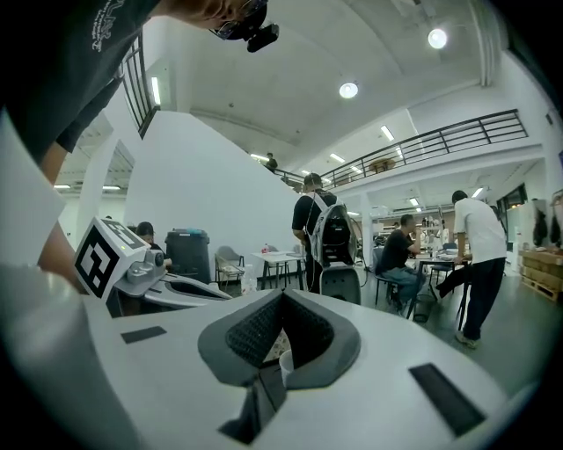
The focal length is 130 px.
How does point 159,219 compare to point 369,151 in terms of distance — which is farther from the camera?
point 369,151

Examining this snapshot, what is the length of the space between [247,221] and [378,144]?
670.6 cm

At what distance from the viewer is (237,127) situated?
15.828 ft

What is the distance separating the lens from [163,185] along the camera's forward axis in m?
1.807

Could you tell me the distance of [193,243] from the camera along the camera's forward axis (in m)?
1.483

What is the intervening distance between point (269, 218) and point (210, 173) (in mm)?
1519

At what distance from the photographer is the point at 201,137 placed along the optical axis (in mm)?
2186

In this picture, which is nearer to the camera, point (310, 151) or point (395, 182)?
point (395, 182)

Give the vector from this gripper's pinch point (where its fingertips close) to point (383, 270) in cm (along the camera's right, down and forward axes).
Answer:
(135.8, 57.1, 139.6)

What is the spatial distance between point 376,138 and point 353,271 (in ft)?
21.641

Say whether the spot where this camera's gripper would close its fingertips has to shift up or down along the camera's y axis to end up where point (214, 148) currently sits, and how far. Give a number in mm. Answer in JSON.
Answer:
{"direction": "up", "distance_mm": 1582}

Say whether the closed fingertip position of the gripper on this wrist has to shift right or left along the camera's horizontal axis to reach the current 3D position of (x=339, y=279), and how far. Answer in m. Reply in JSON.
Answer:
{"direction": "right", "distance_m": 0.453}

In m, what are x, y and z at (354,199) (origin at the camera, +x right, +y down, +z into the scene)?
(2.432, -0.858, 4.215)

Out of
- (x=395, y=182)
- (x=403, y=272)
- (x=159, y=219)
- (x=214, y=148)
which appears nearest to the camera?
(x=403, y=272)

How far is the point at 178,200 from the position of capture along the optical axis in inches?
76.90

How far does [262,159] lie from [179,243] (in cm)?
653.5

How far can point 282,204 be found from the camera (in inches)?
123.73

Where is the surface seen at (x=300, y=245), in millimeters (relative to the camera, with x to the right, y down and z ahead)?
(436, 540, 3291)

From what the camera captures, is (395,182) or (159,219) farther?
(395,182)

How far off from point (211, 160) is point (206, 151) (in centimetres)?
22.1

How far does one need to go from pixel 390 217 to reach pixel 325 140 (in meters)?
3.864

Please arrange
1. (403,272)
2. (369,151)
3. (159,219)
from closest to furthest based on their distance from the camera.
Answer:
1. (403,272)
2. (159,219)
3. (369,151)

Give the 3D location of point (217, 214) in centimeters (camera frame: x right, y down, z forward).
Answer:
(-121.0, -17.1, 232.9)

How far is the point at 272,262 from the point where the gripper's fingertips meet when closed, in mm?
1276

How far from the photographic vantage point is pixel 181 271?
1376 mm

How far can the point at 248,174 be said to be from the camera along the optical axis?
8.913ft

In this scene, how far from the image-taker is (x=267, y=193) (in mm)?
2939
